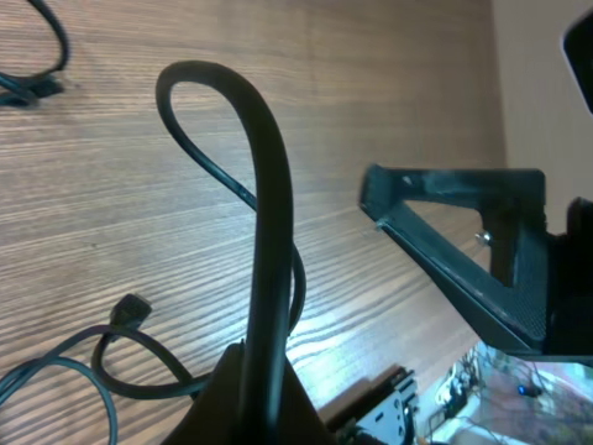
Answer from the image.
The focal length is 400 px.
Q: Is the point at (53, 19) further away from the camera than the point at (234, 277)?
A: No.
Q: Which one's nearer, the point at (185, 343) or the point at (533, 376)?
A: Out of the point at (185, 343) and the point at (533, 376), closest to the camera is the point at (185, 343).
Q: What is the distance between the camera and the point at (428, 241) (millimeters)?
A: The estimated depth of the point at (428, 241) from the camera is 139 mm.
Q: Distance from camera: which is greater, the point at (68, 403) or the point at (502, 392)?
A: Comparing the point at (68, 403) with the point at (502, 392), the object at greater depth is the point at (502, 392).
